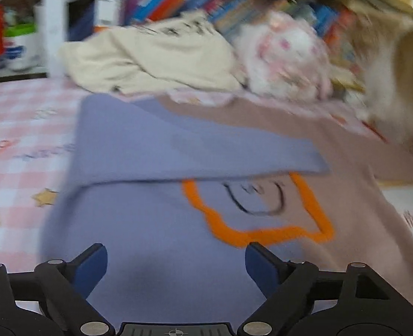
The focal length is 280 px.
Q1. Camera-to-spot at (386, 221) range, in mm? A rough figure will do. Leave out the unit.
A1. 275

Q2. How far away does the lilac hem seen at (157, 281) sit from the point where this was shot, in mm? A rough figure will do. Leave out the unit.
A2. 180

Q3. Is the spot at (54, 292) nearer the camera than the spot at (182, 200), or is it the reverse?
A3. spot at (54, 292)

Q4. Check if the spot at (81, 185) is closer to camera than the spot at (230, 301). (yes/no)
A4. No

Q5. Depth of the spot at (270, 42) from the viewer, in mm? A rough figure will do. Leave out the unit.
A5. 473

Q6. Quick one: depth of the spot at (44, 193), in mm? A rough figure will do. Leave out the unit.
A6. 233

